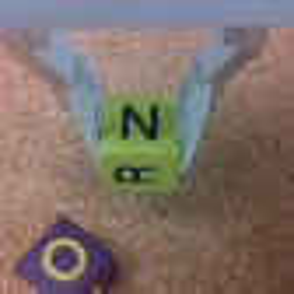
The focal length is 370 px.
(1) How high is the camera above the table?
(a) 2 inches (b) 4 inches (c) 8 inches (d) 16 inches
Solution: c
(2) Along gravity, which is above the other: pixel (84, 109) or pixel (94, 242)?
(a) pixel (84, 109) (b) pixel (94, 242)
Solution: a
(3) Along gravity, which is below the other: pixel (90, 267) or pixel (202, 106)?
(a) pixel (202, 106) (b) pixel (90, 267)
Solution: b
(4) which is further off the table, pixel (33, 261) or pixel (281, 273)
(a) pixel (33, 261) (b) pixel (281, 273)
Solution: a
